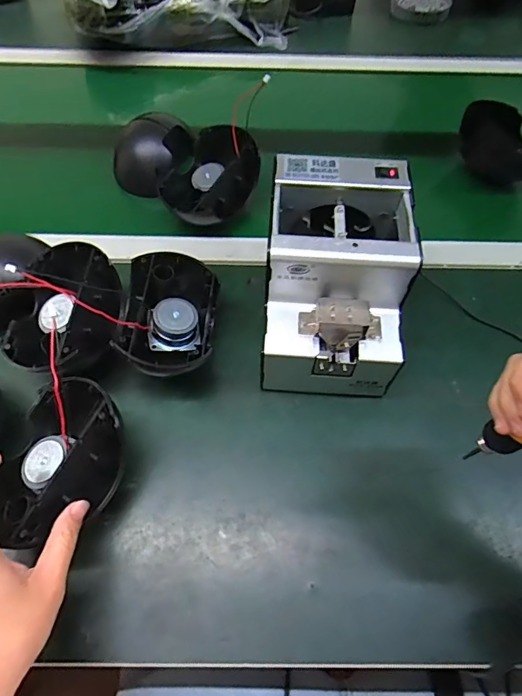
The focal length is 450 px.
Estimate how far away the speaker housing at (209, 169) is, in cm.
54.2
